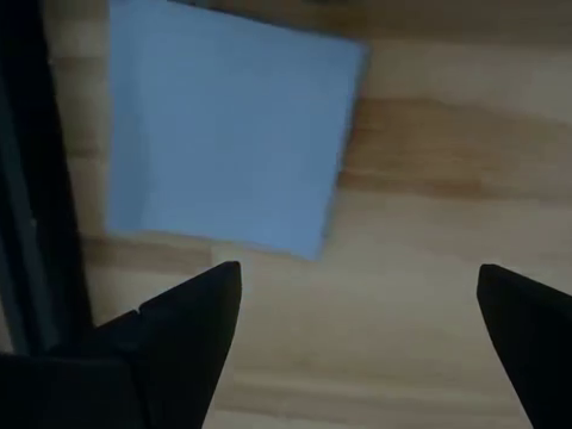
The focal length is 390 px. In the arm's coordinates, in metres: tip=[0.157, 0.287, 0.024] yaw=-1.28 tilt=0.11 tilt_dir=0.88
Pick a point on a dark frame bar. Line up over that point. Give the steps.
Dark frame bar: pixel (13, 179)
Going straight down, the gripper lands at: (365, 251)
Gap right in the image ≈ -0.114 m
Gap up in the image ≈ 0.028 m
Image right, in the arm's axes = (cos(yaw), sin(yaw)) = (cos(-1.28), sin(-1.28)) = (0.287, -0.958)
Image up, in the arm's axes = (-sin(yaw), cos(yaw)) = (0.958, 0.287)
Move = gap right * image right + gap up * image up = -0.114 * (0.287, -0.958) + 0.028 * (0.958, 0.287) = (-0.006, 0.117) m
Target = tip + move = (0.157, 0.287) + (-0.006, 0.117) = (0.151, 0.404) m
Length of the move = sqrt((-0.006)^2 + 0.117^2) = 0.117 m
Lined up to begin with (within 0.02 m)? 0.117 >= 0.02, so no
